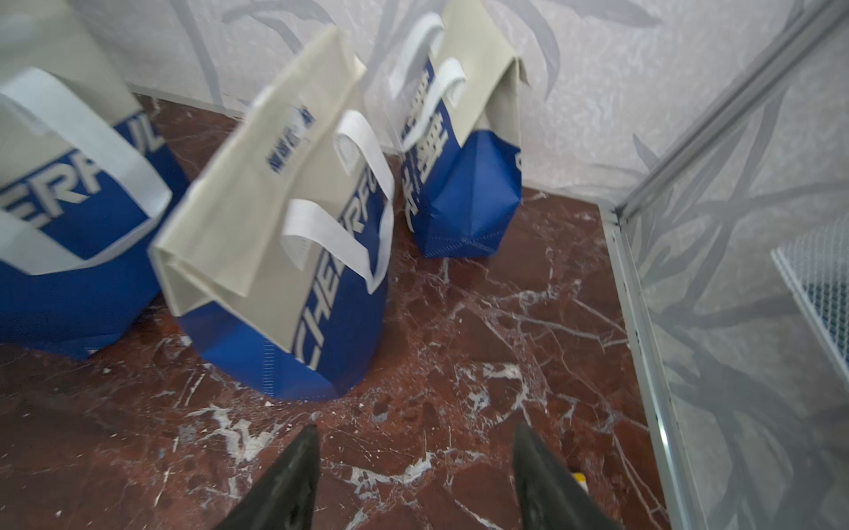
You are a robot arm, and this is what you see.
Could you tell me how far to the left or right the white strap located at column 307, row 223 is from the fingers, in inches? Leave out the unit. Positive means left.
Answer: 2.5
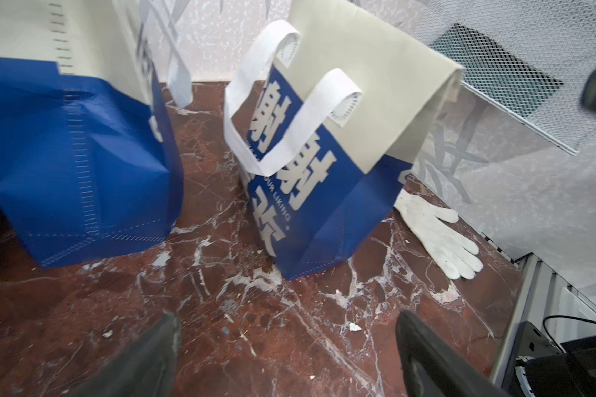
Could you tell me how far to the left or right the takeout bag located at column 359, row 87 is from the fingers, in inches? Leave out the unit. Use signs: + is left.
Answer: -2.1
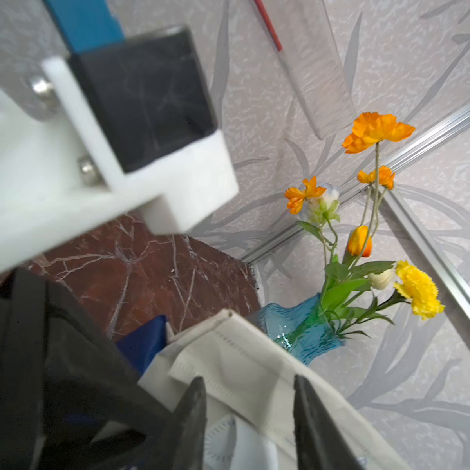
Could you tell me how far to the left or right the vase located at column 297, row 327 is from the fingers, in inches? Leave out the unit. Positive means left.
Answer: -2.9
